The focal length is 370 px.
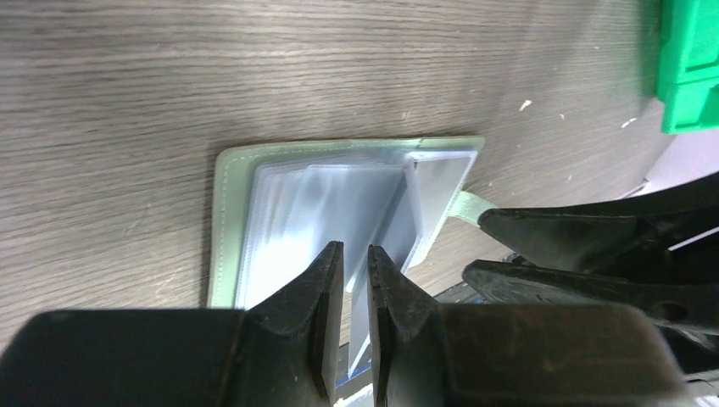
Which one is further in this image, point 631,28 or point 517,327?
point 631,28

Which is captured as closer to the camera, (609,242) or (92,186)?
(92,186)

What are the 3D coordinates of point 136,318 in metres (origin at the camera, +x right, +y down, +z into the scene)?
(-0.021, 0.010, 0.034)

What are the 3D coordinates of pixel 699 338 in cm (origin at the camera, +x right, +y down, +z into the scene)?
(12.5, 4.9, 13.4)

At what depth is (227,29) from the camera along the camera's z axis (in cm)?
10.5

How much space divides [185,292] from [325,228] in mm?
68

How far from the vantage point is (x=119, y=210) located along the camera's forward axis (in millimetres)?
117

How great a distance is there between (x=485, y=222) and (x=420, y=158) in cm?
5.6

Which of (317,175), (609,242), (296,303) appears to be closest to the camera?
(296,303)

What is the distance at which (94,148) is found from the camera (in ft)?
0.336

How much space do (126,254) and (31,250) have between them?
0.026 metres

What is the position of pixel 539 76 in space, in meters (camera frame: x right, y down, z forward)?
(0.110, -0.079, 0.222)

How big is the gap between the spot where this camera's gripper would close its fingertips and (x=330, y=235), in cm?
3.9

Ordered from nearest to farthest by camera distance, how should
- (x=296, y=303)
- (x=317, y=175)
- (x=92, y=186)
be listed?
1. (x=296, y=303)
2. (x=92, y=186)
3. (x=317, y=175)

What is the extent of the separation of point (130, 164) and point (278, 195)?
0.175 ft

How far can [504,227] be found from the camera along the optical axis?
0.674 feet

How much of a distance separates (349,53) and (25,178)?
105 millimetres

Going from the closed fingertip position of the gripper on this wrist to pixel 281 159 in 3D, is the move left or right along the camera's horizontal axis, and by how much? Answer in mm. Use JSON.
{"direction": "left", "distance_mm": 27}

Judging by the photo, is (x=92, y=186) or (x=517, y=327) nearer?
(x=517, y=327)

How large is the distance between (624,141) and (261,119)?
444 millimetres

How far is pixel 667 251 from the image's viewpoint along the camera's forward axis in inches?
7.00

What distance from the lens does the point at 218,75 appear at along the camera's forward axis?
0.111m

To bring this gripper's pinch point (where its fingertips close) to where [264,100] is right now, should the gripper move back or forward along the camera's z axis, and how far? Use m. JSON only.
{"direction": "back", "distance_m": 0.025}

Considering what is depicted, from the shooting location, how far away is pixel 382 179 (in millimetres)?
181

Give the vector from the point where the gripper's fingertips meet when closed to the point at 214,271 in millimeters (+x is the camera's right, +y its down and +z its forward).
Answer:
(-59, 10, 6)

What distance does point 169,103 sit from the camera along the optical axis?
4.22 inches

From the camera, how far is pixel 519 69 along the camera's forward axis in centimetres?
20.4
